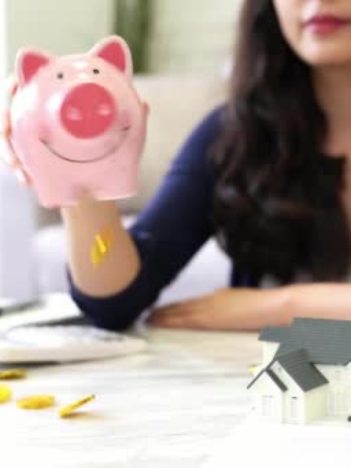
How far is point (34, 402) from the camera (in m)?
0.648
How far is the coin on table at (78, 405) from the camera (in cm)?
62.5
